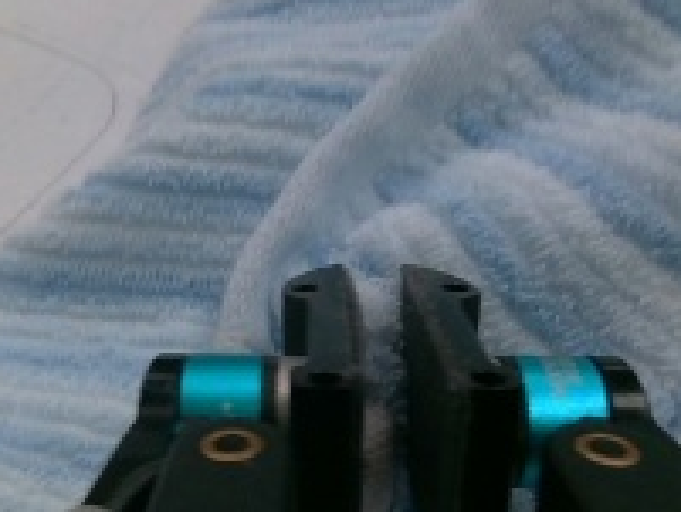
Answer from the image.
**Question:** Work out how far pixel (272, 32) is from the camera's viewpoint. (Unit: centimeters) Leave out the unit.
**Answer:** 16.3

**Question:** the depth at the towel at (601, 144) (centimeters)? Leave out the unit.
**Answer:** 12.5

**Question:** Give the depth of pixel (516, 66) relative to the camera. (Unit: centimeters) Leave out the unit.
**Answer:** 14.5

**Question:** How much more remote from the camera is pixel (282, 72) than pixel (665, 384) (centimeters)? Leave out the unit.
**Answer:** 3.5

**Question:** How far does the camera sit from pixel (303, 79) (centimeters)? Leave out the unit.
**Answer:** 14.2

